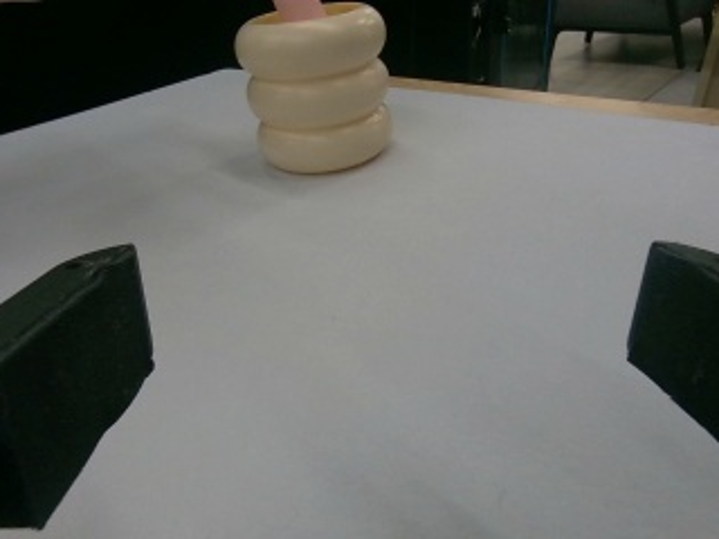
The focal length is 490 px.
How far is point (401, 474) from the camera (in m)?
0.151
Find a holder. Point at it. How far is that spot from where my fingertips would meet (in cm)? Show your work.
Where the fingertips would meet: pixel (392, 297), depth ≈ 11.2 cm
Holder: pixel (322, 86), depth ≈ 31.4 cm
Ahead = object depth − fingertip depth = 31.4 − 11.2 = 20.2 cm
Right of the fingertips ≈ -2.9 cm
Down from the fingertips ≈ -12.4 cm
Straight-line distance = √(ahead² + right² + down²) = √(20.2² + (-2.9)² + (-12.4)²) = 23.9 cm
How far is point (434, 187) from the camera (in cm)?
31.2
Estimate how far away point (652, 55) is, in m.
3.092
